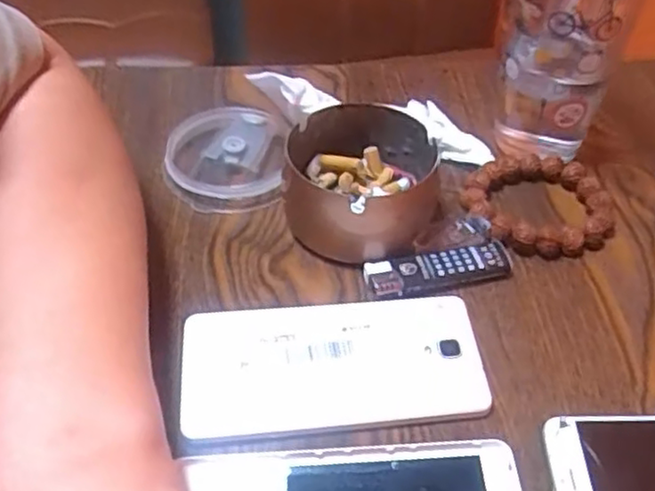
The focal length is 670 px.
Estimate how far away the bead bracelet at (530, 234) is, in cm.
41.0
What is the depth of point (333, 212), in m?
0.363
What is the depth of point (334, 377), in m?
0.324
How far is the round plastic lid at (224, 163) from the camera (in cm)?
41.7
